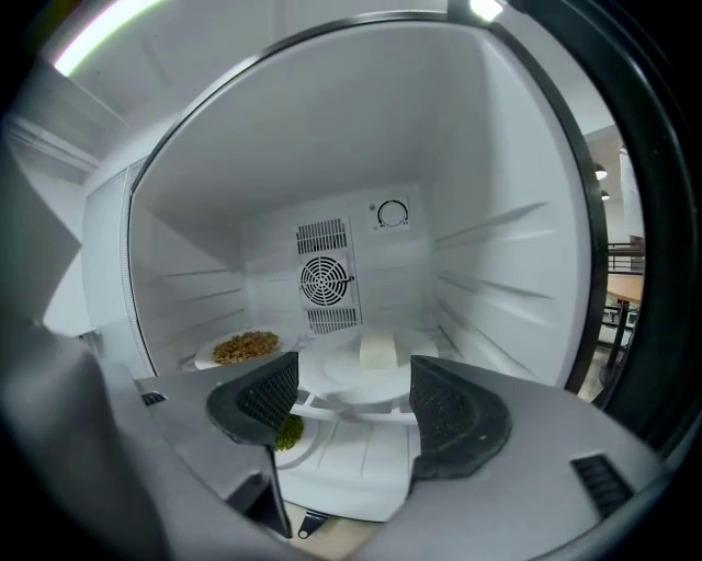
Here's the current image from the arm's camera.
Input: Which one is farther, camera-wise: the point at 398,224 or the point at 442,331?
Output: the point at 398,224
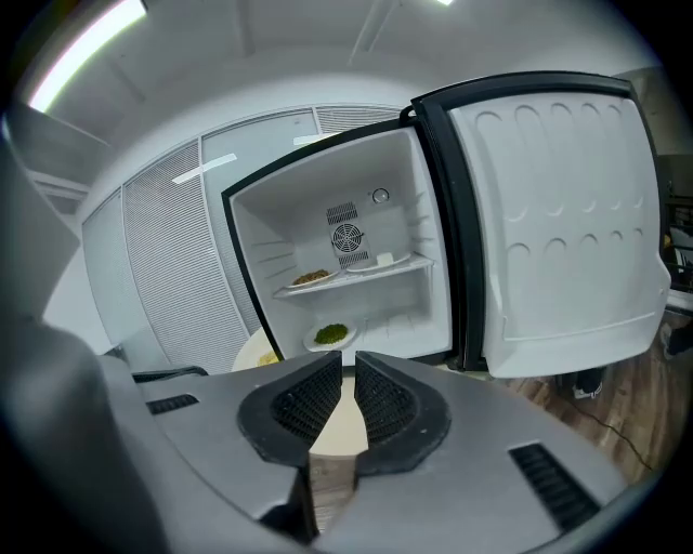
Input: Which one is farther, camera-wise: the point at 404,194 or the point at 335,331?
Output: the point at 335,331
